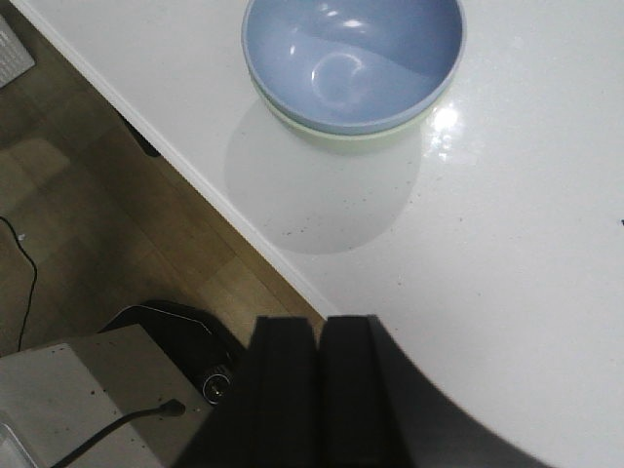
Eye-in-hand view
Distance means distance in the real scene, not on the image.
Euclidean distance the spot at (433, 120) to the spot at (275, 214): 13.4 cm
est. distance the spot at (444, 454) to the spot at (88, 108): 141.6 cm
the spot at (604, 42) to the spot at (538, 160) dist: 11.6 cm
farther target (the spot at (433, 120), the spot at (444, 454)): The spot at (433, 120)
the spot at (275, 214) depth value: 33.2 cm
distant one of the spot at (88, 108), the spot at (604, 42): The spot at (88, 108)
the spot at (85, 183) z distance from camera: 122.6 cm
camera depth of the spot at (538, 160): 33.3 cm
